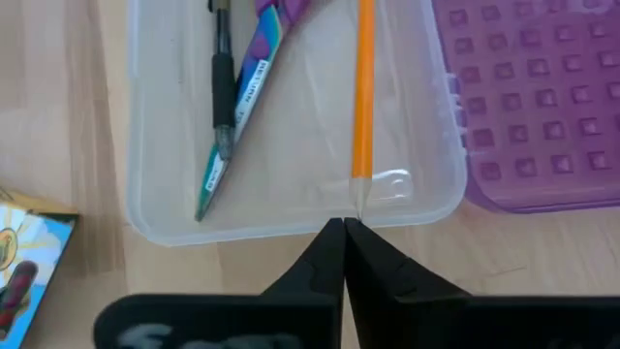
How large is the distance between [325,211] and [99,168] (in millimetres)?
121

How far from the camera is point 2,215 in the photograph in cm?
13.1

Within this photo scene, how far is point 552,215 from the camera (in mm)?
140

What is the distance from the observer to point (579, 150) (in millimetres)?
145

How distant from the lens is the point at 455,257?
0.458 ft

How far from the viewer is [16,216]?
5.17 inches

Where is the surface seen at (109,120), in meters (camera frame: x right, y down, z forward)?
(-0.110, -0.030, 0.169)

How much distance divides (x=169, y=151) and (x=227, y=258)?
6.4 cm

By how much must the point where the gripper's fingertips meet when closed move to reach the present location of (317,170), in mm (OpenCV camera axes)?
(-8, -21, 44)

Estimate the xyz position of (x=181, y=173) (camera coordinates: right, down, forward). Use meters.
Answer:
(-0.066, -0.002, 0.160)

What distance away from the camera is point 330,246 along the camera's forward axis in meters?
0.081

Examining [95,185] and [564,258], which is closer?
[564,258]

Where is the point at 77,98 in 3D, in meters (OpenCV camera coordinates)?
(-0.131, -0.043, 0.173)

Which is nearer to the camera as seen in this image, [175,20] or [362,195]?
[362,195]

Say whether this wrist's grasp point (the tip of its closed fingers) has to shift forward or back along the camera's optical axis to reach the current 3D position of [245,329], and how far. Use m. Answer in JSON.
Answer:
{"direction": "back", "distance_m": 0.073}

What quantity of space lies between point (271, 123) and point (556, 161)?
13.7cm

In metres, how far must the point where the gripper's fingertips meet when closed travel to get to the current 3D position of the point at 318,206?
0.041

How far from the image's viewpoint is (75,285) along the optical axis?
6.02 inches

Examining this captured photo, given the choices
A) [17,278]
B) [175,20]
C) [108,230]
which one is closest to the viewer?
[17,278]

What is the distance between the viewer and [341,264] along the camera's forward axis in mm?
72

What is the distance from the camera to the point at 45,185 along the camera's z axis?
164 mm

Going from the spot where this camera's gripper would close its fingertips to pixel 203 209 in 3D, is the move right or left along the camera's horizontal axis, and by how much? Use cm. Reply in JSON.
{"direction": "left", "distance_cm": 6.2}

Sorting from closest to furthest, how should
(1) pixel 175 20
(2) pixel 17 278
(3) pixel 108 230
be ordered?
(2) pixel 17 278, (3) pixel 108 230, (1) pixel 175 20

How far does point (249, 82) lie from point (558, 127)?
15.1 cm

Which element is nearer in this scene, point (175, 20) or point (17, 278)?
point (17, 278)

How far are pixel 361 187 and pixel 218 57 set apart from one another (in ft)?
0.320
